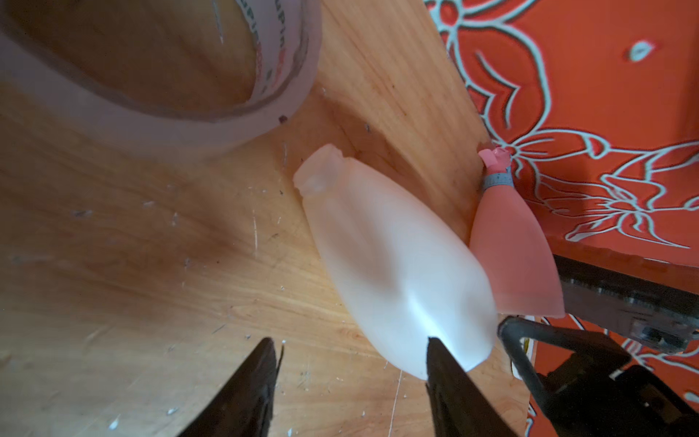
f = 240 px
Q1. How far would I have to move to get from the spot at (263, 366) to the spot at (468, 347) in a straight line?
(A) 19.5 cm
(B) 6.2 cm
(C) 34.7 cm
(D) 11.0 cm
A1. (D)

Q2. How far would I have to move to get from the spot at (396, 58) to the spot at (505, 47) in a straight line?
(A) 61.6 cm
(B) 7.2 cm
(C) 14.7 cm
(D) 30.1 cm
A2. (C)

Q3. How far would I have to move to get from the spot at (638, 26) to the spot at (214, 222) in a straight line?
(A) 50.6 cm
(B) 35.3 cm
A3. (B)

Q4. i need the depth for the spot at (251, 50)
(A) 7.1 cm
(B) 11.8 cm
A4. (B)

